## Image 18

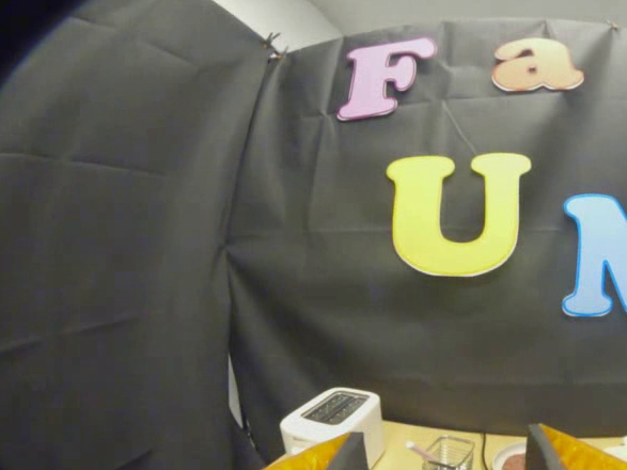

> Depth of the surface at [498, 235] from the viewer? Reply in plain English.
About 711 mm.
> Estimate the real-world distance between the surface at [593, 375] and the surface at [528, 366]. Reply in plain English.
Looks like 171 mm.
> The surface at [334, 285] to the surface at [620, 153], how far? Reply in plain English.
877 mm or so.
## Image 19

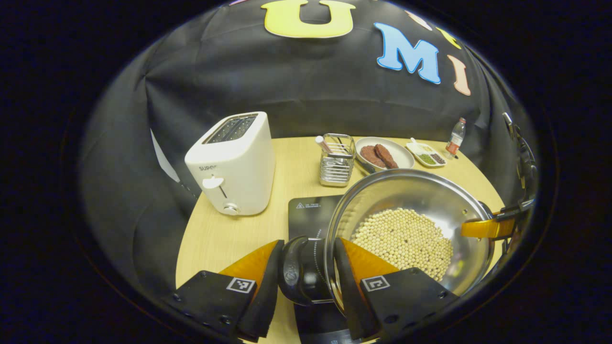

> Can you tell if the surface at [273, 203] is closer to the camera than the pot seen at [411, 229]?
no
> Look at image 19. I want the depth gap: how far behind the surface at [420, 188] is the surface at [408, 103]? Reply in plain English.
Depth difference is 226 mm.
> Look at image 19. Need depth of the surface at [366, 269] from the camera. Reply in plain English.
77 mm from the camera.
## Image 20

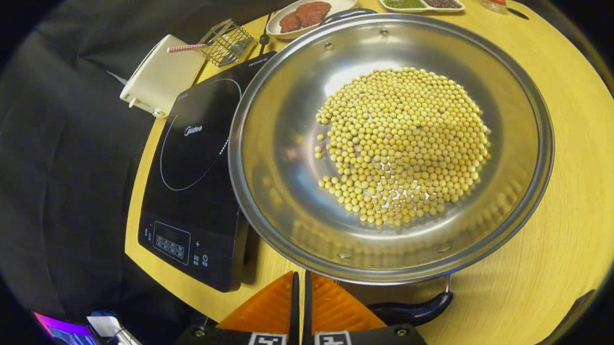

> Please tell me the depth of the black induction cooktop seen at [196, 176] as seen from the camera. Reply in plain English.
Roughly 263 mm.
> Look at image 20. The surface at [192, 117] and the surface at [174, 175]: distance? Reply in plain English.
The distance is about 112 mm.
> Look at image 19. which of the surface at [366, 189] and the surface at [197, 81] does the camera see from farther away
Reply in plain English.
The surface at [197, 81], it's more distant.
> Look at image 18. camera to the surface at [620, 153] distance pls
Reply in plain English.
Roughly 595 mm from the viewpoint.
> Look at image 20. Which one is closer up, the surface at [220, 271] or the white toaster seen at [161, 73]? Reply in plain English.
Going with the surface at [220, 271].
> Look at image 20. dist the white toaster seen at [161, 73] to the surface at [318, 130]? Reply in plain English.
Looks like 435 mm.
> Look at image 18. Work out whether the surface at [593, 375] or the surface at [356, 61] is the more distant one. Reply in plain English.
The surface at [356, 61] is farther.
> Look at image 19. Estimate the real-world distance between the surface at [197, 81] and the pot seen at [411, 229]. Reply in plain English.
Around 722 mm, point to point.
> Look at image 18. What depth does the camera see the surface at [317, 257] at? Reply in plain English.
963 mm or so.
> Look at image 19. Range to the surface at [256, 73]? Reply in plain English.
Roughly 367 mm.
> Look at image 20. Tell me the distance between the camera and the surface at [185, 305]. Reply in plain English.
762 mm.
